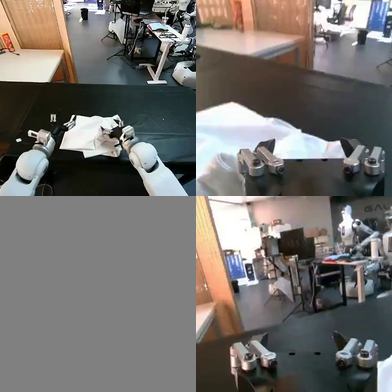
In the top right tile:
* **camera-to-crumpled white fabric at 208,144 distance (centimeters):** 26.3
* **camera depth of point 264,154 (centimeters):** 14.9
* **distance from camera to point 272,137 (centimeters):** 28.0
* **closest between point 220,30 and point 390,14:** point 220,30
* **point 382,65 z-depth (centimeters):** 318.2
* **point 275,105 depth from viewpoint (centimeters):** 41.5
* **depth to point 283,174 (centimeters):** 12.7
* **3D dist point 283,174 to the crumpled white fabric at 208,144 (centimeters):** 18.2
